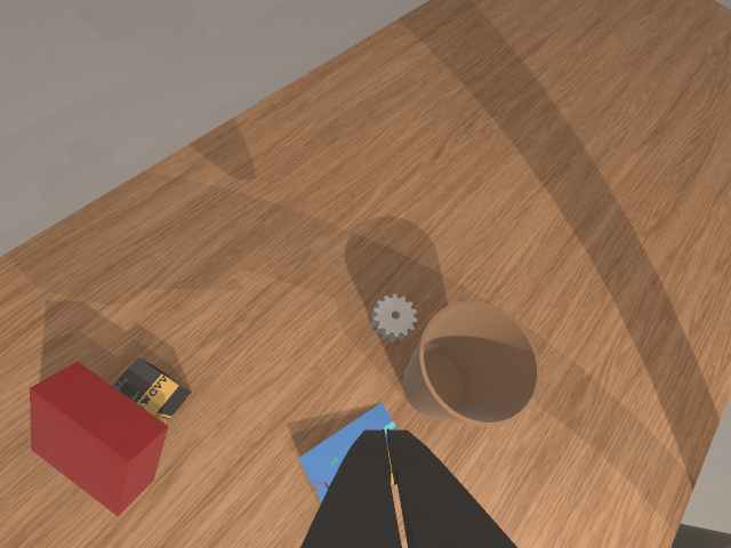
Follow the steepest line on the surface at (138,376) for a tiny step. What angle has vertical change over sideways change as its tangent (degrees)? 0
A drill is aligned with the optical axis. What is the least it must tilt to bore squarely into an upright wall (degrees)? 64
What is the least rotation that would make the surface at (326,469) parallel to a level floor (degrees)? 18
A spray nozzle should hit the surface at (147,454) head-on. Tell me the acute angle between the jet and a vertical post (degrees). 90
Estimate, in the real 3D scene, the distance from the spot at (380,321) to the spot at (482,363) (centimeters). 10.1
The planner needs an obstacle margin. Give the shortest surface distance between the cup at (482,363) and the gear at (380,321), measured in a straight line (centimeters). 1.9
